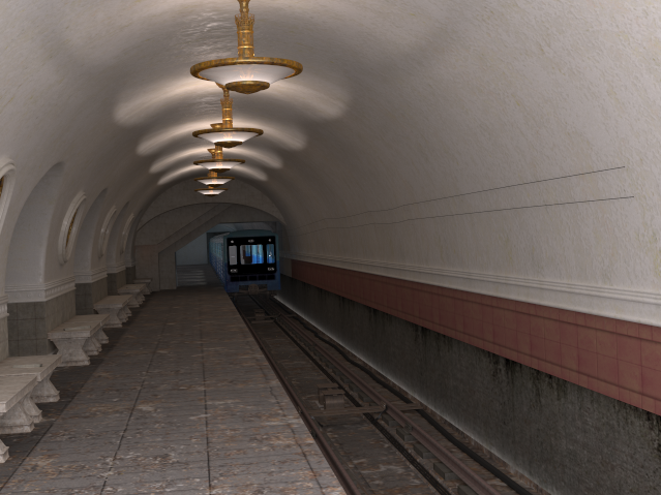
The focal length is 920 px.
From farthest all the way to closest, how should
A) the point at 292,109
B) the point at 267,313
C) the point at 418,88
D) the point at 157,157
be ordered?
1. the point at 267,313
2. the point at 157,157
3. the point at 292,109
4. the point at 418,88

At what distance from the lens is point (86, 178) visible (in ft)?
48.0

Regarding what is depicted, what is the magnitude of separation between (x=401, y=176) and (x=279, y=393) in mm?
4382

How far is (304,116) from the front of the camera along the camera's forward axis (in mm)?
14943

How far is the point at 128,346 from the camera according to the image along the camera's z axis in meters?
15.7

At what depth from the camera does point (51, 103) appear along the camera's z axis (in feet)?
30.3

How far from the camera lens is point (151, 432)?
335 inches

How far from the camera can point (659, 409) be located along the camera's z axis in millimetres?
6905

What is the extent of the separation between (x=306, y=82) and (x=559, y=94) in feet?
18.5

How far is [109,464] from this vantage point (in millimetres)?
7334

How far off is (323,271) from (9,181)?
16020mm

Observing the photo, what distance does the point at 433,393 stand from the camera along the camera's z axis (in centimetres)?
1400

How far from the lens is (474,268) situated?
11.3 m

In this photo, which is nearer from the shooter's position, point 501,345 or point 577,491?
point 577,491

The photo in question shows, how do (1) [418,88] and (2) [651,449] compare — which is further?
(1) [418,88]

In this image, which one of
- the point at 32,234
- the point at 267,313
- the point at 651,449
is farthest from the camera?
the point at 267,313

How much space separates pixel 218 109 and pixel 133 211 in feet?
39.4

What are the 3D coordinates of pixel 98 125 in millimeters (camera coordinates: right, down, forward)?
(-3088, -1628, 12206)

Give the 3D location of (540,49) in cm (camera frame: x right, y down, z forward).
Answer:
(159, -151, 694)

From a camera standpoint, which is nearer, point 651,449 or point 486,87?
point 651,449

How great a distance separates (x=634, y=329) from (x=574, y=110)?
5.87 ft

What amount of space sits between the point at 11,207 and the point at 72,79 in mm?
1953

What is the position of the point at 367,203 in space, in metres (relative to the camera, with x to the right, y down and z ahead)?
(0.68, -0.82, 16.81)
